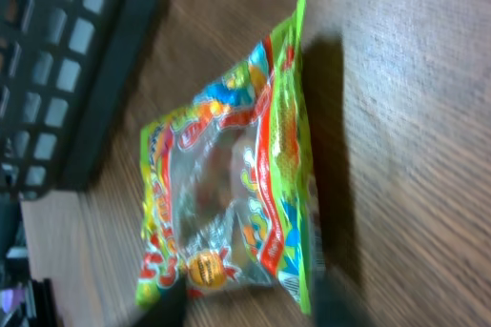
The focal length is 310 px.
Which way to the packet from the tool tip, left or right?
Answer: Relative to the gripper, the packet is on the left.
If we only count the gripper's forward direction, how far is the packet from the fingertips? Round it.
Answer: Measured along the approach axis, the fingertips are short of the packet by 0.06m.
